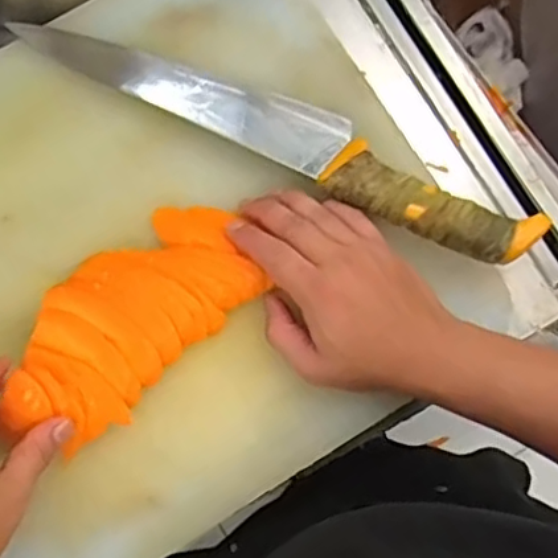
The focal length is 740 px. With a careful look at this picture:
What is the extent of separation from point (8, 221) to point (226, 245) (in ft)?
0.471

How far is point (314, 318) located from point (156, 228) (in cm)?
12.1

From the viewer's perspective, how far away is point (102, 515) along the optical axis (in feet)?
1.443

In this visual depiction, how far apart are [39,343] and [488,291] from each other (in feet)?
0.957

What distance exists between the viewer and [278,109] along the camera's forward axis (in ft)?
1.629

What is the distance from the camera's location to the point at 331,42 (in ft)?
1.695

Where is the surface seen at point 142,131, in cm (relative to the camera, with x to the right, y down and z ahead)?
(-9.1, -9.8, 48.4)

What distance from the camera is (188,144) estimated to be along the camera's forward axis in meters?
0.486

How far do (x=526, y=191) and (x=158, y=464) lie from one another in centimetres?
32.6

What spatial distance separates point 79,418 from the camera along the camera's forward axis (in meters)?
0.425

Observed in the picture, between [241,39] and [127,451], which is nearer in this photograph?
[127,451]

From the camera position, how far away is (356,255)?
44.4 centimetres

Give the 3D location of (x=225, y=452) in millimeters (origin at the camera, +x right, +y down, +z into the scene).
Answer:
(-34, 109, 461)

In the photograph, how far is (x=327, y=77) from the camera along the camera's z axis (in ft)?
1.682

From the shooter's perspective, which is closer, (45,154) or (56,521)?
(56,521)

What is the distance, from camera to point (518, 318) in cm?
53.0

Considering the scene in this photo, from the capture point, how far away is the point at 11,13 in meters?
0.509

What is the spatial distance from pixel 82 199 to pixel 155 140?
0.062m

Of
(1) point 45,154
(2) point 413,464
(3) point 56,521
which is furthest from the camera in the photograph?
(2) point 413,464

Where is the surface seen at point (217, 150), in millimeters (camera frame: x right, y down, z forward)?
(-41, -85, 486)

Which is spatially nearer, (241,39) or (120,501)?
(120,501)

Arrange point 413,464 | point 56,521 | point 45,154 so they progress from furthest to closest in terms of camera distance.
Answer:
point 413,464, point 45,154, point 56,521

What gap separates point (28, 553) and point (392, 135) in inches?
13.91
